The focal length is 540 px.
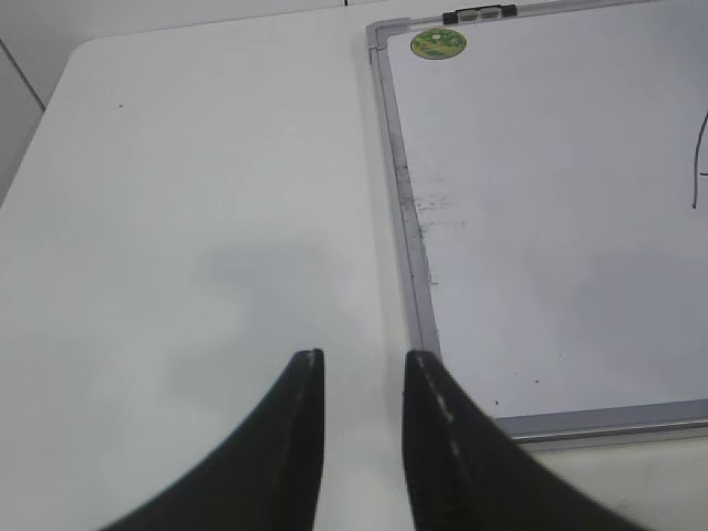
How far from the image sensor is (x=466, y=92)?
499 millimetres

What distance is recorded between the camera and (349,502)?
296 mm

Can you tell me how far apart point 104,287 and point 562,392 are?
32.2cm

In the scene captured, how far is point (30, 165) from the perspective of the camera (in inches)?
19.68

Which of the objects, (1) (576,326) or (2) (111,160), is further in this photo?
(2) (111,160)

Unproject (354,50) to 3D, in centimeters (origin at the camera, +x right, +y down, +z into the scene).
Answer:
(0.1, -20.3, 56.4)

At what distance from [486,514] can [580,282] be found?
32.9cm

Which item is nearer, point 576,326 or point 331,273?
point 576,326

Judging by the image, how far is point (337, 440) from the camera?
0.318 m

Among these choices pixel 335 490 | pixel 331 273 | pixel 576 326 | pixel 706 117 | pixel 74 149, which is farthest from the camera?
pixel 74 149

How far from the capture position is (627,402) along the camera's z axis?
312 mm

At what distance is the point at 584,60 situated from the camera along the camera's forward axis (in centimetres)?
51.1

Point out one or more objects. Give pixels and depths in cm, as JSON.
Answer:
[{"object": "plain white table", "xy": [211, 199], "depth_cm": 45.0}]

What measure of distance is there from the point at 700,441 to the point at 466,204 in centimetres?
20.9

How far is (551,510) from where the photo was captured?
64 mm

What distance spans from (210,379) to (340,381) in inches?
3.29

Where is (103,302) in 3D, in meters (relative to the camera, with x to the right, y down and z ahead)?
(-0.181, 0.040, 0.396)

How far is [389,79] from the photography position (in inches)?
20.61
